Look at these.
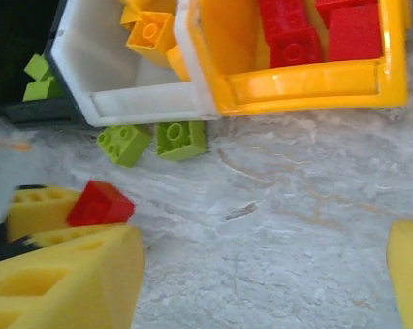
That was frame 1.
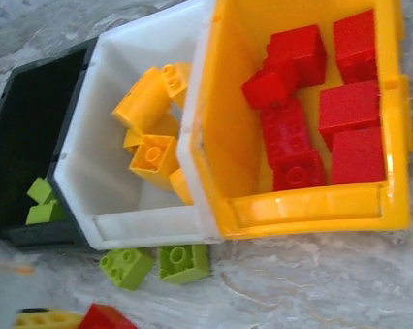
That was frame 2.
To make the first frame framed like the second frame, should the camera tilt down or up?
up
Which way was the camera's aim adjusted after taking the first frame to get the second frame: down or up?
up
